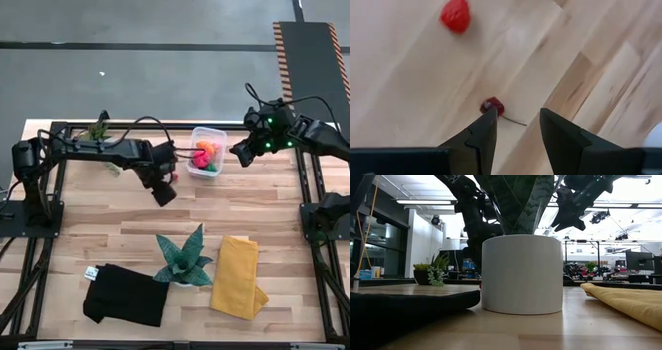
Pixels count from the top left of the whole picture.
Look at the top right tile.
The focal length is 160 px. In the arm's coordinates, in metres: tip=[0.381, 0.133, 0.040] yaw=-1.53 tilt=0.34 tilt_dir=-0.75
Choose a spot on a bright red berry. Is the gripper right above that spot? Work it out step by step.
Bright red berry: pixel (455, 15)
Going straight down, the gripper lands at: (505, 102)
Offset right in the image ~ -0.043 m
Offset up in the image ~ 0.074 m
Image right, in the arm's axes = (cos(yaw), sin(yaw)) = (cos(-1.53), sin(-1.53)) = (0.041, -0.999)
Image up, in the arm's axes = (-sin(yaw), cos(yaw)) = (0.999, 0.041)
Move = offset right * image right + offset up * image up = -0.043 * (0.041, -0.999) + 0.074 * (0.999, 0.041) = (0.072, 0.046) m
New position = tip + move = (0.381, 0.133) + (0.072, 0.046) = (0.453, 0.179) m
Distance to move = sqrt(0.072**2 + 0.046**2) = 0.085 m
Lined up (within 0.02 m)? 0.085 >= 0.02, so no
